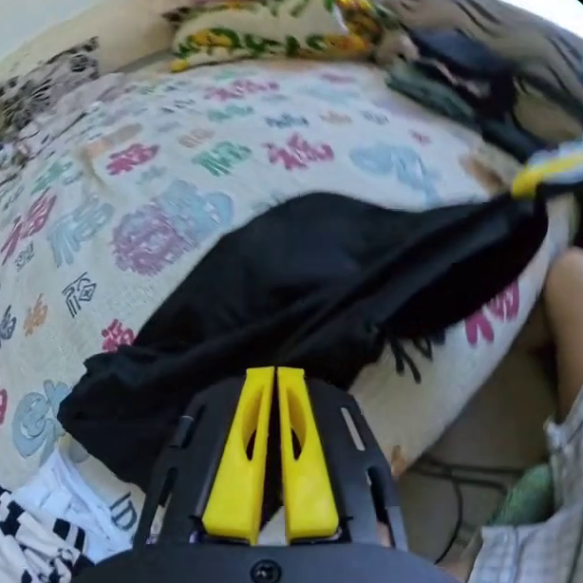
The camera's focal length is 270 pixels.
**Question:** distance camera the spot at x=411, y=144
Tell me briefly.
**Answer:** It's about 61.4cm away.

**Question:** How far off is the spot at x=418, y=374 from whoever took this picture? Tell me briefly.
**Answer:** Maybe 33.0cm.

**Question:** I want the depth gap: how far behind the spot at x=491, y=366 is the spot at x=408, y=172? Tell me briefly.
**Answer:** It's 17.9cm deeper.

